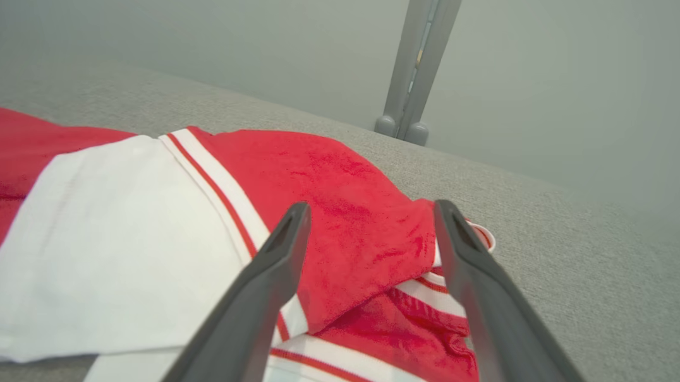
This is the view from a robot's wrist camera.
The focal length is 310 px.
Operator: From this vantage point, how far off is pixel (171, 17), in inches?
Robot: 23.8 inches
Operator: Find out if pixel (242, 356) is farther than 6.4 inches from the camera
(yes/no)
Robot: no
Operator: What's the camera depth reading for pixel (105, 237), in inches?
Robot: 6.5 inches
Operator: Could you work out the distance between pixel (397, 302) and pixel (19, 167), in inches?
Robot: 9.5 inches
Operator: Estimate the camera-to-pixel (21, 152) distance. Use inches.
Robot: 8.0 inches
